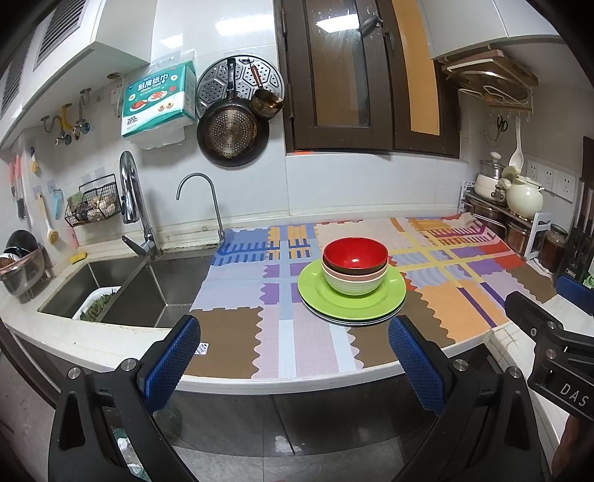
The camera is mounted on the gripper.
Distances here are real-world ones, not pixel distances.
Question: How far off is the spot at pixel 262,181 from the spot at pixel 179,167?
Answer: roughly 288 mm

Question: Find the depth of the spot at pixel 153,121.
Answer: roughly 461 mm

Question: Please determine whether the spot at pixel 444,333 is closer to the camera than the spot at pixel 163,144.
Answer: yes

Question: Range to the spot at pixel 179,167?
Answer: roughly 648 mm

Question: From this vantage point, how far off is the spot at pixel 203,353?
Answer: roughly 319 mm

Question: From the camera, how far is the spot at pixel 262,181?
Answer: roughly 698 mm

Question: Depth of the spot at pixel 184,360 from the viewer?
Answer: roughly 85 mm

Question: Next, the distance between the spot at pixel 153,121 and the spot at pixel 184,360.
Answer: roughly 646 mm

